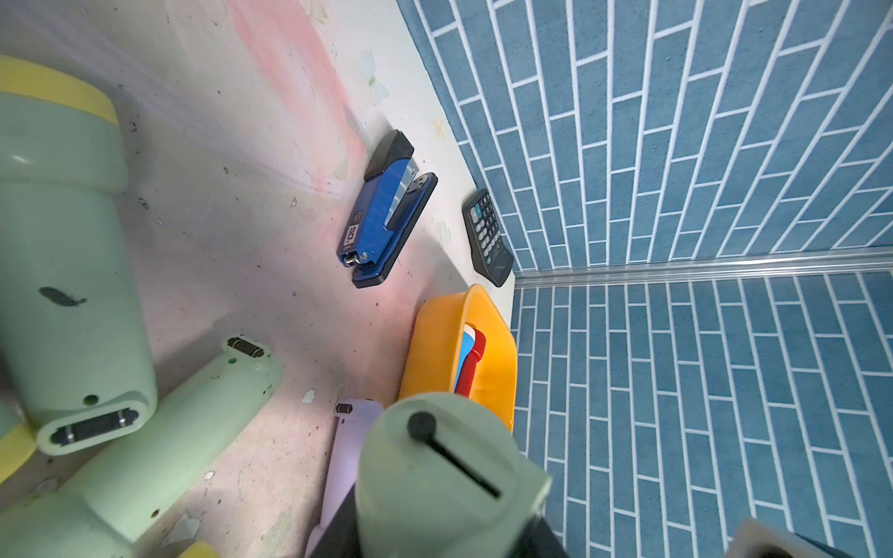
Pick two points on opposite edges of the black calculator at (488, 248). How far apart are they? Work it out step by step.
Real size: about 14.8 cm
Opposite edges: (469, 198), (502, 284)
Apparent size = sqrt((502 - 469)^2 + (284 - 198)^2) = 92 px
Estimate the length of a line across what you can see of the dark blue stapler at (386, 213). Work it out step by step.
Real size: about 5.4 cm
Opposite edges: (357, 198), (413, 227)
Apparent size = sqrt((413 - 357)^2 + (227 - 198)^2) = 63 px
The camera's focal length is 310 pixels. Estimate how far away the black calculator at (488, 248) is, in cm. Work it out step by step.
Depth = focal length * real size / apparent size = 310 * 14.8 / 92 = 49.9 cm
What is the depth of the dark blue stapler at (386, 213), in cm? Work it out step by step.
Depth = focal length * real size / apparent size = 310 * 5.4 / 63 = 26.6 cm
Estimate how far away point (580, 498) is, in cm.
60.4
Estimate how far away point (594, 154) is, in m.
0.487
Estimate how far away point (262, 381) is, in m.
0.168
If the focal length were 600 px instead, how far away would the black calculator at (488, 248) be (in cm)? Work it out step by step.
Depth = focal length * real size / apparent size = 600 * 14.8 / 92 = 96.5 cm
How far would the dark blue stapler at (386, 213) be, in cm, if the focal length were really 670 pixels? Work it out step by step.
Depth = focal length * real size / apparent size = 670 * 5.4 / 63 = 57.4 cm
